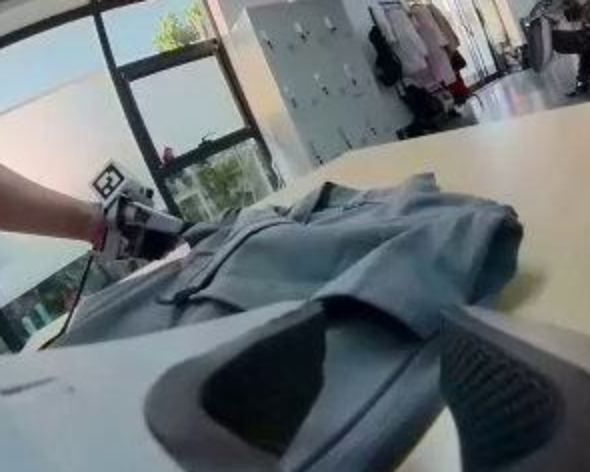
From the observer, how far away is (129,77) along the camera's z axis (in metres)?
2.18

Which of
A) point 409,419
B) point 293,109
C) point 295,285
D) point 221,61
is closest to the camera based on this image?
point 409,419

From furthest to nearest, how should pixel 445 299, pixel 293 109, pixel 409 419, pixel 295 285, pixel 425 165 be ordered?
pixel 293 109 > pixel 425 165 > pixel 295 285 > pixel 445 299 > pixel 409 419

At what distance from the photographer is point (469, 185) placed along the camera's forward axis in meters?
0.30

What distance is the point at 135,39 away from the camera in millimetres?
2176

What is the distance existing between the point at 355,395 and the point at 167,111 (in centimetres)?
270.9

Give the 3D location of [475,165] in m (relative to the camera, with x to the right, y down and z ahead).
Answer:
(0.239, -0.088, 0.348)

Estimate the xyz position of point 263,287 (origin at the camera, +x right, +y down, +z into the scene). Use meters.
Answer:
(-0.026, 0.041, 0.254)

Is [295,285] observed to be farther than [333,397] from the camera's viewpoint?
Yes

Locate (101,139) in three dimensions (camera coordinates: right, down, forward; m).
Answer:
(-1.556, -0.666, 2.220)

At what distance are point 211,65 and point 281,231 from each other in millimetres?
2728

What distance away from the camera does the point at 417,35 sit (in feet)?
7.88

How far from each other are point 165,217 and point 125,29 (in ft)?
8.59

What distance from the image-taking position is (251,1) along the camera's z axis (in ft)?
7.12

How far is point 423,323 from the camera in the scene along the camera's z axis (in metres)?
0.15

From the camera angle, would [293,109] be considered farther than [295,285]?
Yes

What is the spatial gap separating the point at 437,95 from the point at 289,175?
1.81 metres

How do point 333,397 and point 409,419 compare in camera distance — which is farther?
point 333,397

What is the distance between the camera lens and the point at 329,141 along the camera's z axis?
7.138 feet

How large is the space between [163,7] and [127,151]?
4.306ft

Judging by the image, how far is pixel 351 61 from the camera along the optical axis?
7.091 feet

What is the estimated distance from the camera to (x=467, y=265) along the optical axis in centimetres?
15.9

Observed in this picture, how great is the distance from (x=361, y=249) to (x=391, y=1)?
3844 millimetres
